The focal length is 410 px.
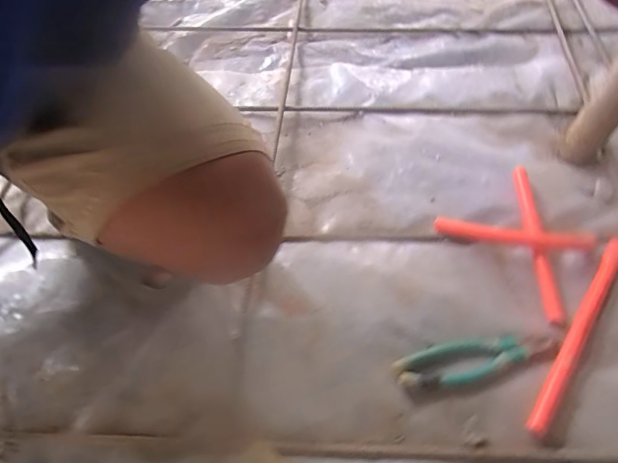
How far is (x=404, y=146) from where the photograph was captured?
754 millimetres

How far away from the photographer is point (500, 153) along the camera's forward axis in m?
0.71

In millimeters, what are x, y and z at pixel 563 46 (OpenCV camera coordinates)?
(586, -428, 937)

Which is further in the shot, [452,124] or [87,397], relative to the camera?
[452,124]

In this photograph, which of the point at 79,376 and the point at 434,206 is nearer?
the point at 79,376

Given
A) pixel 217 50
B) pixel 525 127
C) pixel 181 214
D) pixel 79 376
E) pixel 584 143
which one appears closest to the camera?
pixel 181 214

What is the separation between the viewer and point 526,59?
0.91m

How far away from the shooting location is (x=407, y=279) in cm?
59.4

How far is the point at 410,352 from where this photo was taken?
0.52 metres

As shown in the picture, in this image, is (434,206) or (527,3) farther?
(527,3)

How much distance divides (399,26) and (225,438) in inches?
39.41

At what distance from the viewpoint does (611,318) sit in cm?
54.4

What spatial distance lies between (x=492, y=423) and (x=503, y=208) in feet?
1.09

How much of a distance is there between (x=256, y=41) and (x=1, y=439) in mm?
916

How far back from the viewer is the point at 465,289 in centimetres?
58.1

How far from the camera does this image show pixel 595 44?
92.8 centimetres

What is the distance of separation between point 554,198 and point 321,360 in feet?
1.57

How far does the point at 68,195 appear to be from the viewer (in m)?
0.31

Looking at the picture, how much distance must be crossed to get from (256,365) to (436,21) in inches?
37.13

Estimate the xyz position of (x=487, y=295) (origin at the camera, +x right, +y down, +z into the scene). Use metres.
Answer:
(0.253, 0.091, 0.576)

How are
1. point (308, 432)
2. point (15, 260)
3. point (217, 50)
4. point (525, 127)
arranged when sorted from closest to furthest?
point (308, 432) < point (15, 260) < point (525, 127) < point (217, 50)

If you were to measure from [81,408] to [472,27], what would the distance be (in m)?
1.11

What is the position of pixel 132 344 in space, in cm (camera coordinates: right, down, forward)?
(-23.8, 15.2, 54.8)
